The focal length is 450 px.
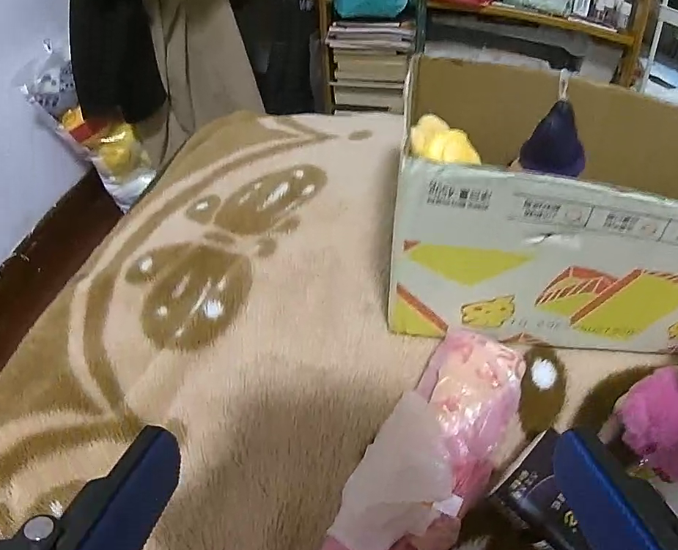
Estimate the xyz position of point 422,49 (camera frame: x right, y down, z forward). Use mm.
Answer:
(171, -486, 873)

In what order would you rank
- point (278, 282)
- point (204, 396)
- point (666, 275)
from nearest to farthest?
point (666, 275) < point (204, 396) < point (278, 282)

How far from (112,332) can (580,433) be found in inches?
11.11

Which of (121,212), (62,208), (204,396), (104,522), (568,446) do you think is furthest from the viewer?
(121,212)

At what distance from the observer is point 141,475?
0.276 feet

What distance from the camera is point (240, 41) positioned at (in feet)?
2.82

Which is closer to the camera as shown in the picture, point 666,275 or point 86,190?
point 666,275

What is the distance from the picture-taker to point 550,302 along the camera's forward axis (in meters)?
0.21

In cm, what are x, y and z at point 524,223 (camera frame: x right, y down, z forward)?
(7.8, -2.3, 17.9)

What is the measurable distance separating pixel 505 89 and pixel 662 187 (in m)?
0.16

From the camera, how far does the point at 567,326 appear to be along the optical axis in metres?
0.22

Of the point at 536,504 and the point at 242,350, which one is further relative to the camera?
the point at 242,350

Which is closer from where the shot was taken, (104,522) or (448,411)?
(104,522)

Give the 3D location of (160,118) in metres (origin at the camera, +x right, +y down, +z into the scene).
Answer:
(-0.400, -0.352, 0.917)

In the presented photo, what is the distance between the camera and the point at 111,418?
23.6 cm

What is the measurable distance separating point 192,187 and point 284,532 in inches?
12.27

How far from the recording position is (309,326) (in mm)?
258

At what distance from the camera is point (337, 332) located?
0.832ft

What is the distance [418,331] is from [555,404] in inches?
3.43

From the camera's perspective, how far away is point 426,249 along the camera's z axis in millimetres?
201

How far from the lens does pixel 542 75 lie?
0.26 m

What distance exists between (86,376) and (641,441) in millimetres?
314

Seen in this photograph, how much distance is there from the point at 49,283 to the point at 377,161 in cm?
99.1
